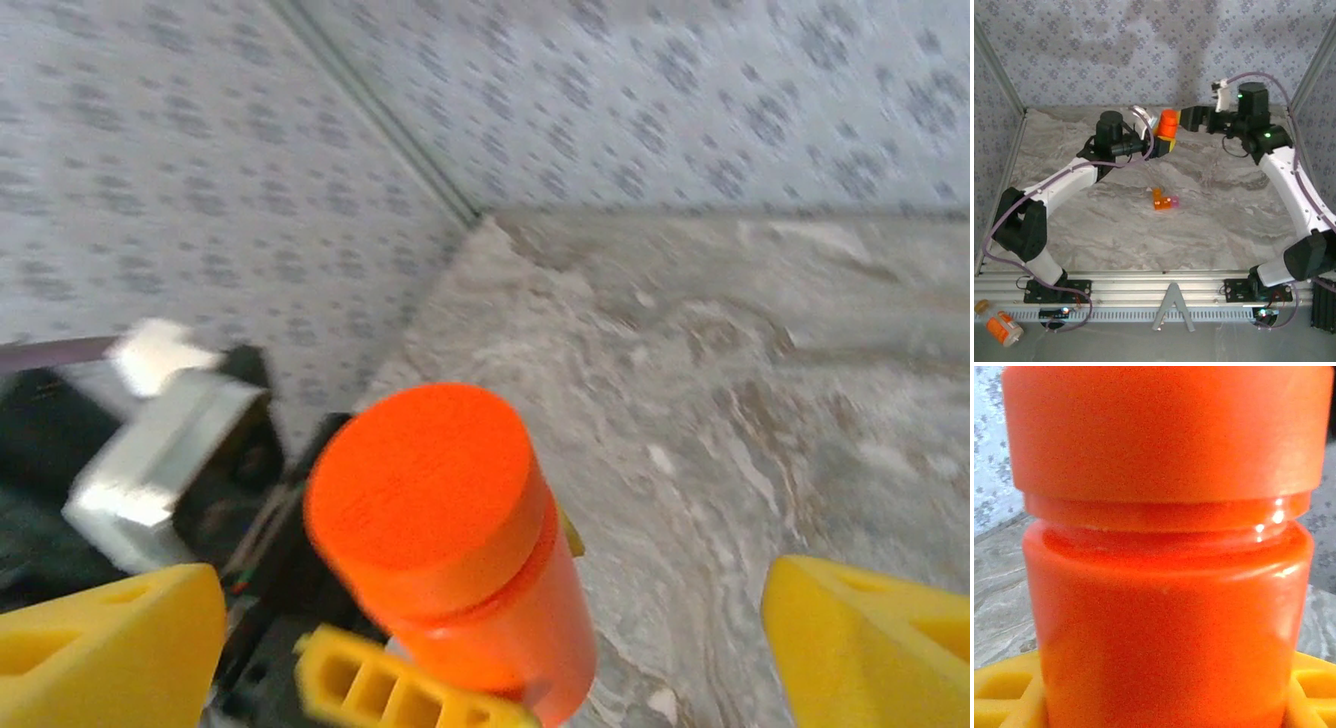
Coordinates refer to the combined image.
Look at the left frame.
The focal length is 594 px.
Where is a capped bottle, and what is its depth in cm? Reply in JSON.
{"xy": [453, 530], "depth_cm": 11.2}
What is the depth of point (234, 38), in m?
0.673
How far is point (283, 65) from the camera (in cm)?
71.3
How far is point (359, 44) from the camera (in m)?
0.713
